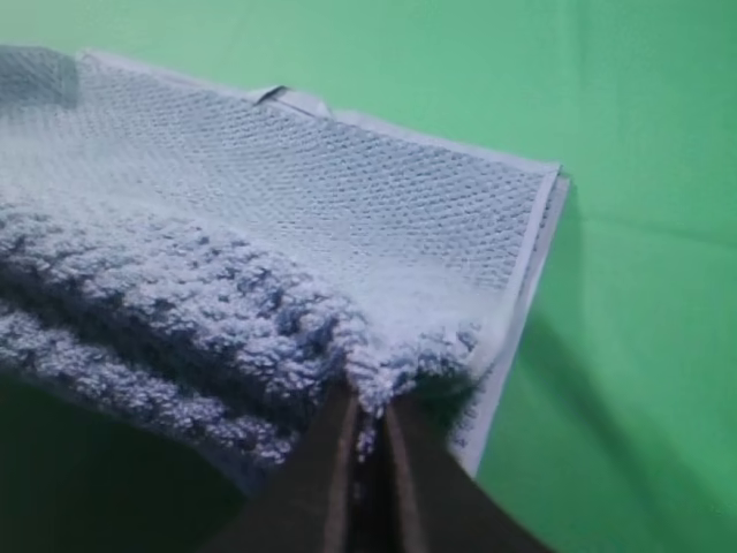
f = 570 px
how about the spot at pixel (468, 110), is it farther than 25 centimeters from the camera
Yes.

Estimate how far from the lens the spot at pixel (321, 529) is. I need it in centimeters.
About 6.9 centimeters.

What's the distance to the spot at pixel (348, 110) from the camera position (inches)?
About 16.5 inches.

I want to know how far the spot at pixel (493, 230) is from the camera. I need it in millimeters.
About 336 millimeters.

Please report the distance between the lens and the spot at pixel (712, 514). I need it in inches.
About 11.3 inches.

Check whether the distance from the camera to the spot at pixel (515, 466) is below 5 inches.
No.

